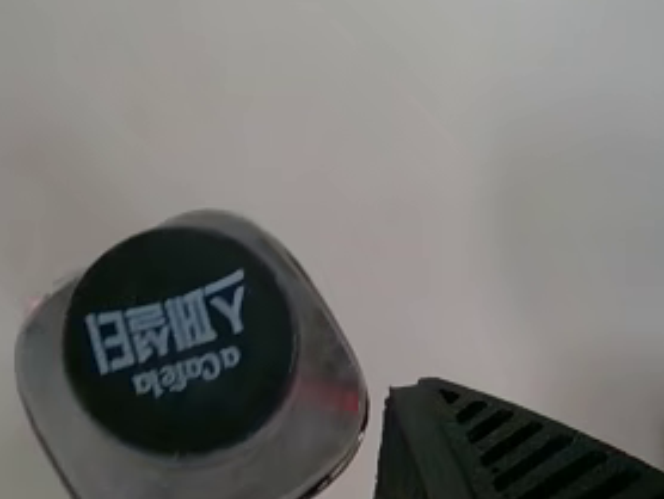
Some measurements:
For this image, determine the depth of the spot at 261,378. (Unit: mm) Digits only. -> 144
Need to know if the spot at 204,306 is further from the camera than the spot at 622,120. (Y/N) -> N
i need the depth for the spot at 240,77
(Unit: mm) Digits only. -> 336
How far into the scene is the spot at 29,485, counting from the camera? (Unit: mm) Digits only. -> 291
